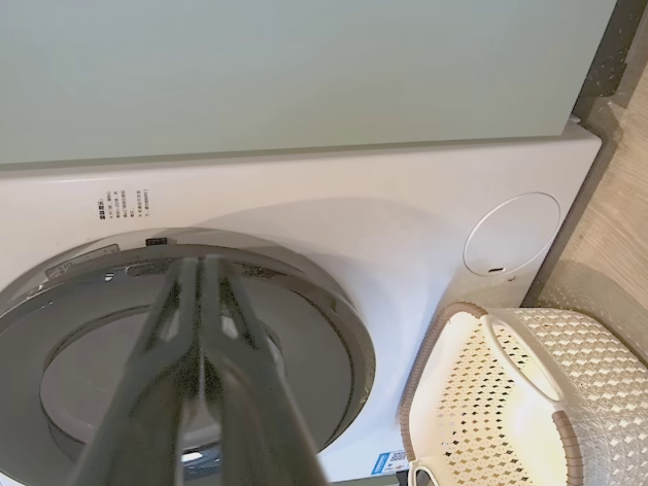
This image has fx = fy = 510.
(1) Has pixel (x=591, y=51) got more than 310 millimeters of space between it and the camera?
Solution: yep
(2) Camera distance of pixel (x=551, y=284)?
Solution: approx. 674 millimeters
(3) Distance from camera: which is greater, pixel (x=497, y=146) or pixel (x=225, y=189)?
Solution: pixel (x=497, y=146)
